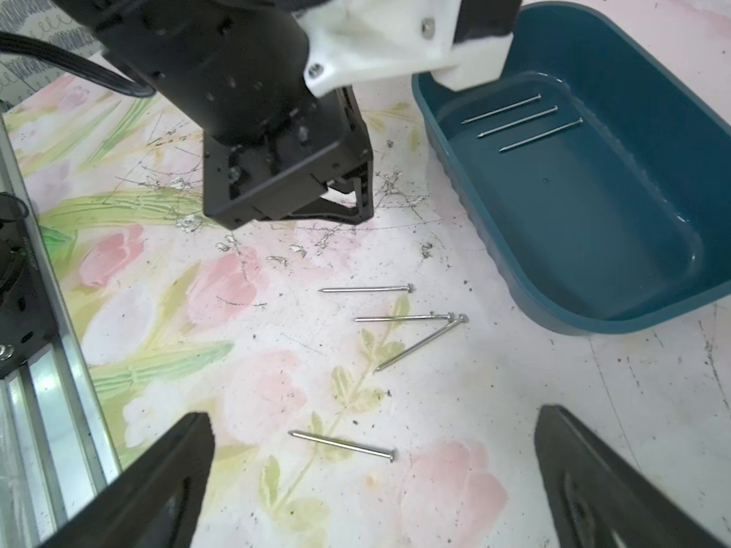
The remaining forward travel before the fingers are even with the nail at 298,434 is 10 cm.
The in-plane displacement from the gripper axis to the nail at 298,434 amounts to 5 cm to the left and 15 cm down.
